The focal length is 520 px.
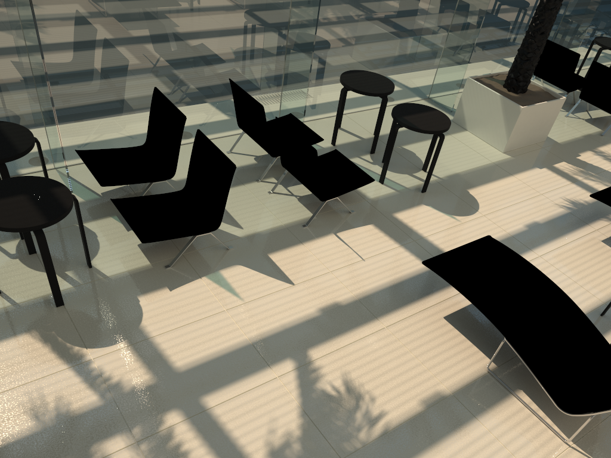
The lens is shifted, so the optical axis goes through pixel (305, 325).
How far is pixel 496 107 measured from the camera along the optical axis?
710 centimetres

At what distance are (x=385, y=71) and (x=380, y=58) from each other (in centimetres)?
24

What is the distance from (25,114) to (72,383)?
2948 mm

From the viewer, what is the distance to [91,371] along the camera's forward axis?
151 inches

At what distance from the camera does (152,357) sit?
3996 mm

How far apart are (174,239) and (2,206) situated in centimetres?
154

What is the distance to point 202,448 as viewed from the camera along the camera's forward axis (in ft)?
11.6

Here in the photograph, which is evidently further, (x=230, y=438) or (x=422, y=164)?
(x=422, y=164)

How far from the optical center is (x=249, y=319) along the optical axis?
14.5ft

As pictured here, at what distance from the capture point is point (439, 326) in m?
4.67

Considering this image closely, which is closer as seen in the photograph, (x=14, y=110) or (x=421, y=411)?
(x=421, y=411)

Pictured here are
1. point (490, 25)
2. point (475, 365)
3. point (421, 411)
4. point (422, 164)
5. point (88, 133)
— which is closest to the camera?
point (421, 411)

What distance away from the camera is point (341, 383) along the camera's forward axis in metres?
4.07

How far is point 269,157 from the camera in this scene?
20.7 ft

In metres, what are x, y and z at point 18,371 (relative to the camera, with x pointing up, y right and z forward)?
(-0.33, -2.07, 3.74)

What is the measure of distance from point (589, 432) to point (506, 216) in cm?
294

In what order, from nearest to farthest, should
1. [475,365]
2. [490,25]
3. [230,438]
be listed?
1. [230,438]
2. [475,365]
3. [490,25]

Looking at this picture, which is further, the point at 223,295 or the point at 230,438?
the point at 223,295

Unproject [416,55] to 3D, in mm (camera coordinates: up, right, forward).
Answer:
(3887, 1598, 7469)

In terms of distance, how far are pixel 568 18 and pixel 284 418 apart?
899cm

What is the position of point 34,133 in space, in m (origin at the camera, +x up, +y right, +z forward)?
(1.91, -2.70, 5.18)

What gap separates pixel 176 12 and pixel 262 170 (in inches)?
69.6

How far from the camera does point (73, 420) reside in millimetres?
3542
